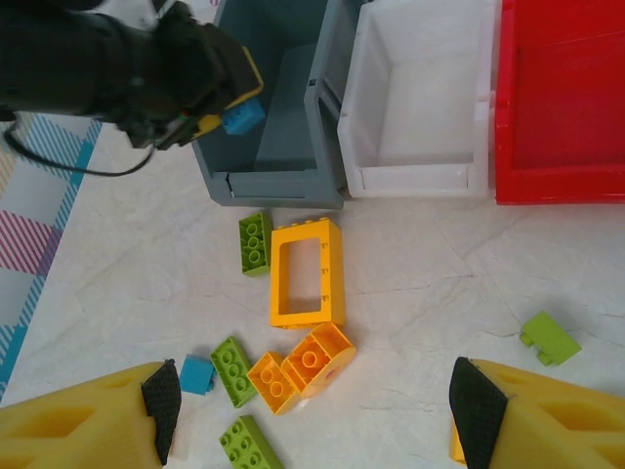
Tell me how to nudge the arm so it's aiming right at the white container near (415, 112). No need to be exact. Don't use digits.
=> One hundred seven millimetres right, then twelve millimetres up.
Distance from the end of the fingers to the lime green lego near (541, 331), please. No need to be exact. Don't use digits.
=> Two hundred thirty-two millimetres.
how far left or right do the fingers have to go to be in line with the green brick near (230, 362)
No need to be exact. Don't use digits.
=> Eighty millimetres left.
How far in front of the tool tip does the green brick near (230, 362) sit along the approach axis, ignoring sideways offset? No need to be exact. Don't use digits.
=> Two hundred twenty-two millimetres.
